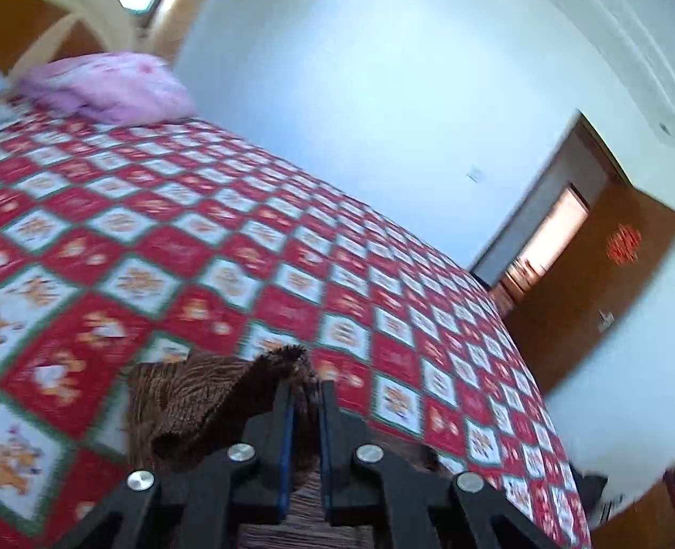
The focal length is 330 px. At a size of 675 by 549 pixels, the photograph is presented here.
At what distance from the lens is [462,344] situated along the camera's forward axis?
29.03 inches

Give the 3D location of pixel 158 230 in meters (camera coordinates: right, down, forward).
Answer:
(-0.267, -0.072, 0.438)

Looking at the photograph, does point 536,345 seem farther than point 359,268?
Yes

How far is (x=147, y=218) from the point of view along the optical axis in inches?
17.49

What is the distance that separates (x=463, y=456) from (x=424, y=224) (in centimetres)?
199.3

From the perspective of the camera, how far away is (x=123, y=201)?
1.453ft

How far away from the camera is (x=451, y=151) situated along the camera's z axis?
2017mm

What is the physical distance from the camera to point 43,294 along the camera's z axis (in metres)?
0.241

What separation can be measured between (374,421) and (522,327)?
273.3 centimetres

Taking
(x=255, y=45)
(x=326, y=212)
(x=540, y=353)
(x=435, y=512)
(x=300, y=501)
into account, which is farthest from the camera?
(x=540, y=353)

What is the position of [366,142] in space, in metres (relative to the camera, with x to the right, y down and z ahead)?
(0.197, -0.861, 2.001)

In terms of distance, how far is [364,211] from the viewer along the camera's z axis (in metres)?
1.220

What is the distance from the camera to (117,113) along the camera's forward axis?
68.1cm

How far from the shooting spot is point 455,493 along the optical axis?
5.8cm

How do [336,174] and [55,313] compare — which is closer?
[55,313]

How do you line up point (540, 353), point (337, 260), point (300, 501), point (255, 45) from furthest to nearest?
point (540, 353) → point (255, 45) → point (337, 260) → point (300, 501)

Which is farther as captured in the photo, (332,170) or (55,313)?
(332,170)

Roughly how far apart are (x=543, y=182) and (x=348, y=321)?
4.233 meters

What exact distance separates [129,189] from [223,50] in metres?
1.789

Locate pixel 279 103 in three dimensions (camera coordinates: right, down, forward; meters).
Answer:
(-0.341, -1.102, 1.859)

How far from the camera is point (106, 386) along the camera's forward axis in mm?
222

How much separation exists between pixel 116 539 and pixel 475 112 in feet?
7.848

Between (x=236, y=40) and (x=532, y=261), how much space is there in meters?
4.266
